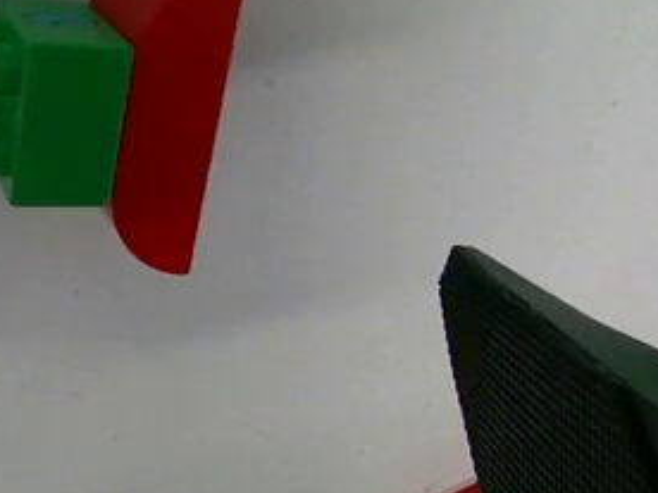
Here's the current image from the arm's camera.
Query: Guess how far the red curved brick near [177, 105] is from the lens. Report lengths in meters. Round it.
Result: 0.17 meters
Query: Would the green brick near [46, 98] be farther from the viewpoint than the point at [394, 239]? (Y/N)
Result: N
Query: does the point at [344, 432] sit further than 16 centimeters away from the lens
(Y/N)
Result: Y
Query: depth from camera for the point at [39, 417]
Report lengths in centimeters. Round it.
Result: 23 centimeters
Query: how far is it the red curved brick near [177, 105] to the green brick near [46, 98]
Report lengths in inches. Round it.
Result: 1 inch
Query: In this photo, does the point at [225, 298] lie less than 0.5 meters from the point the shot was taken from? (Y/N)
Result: Y
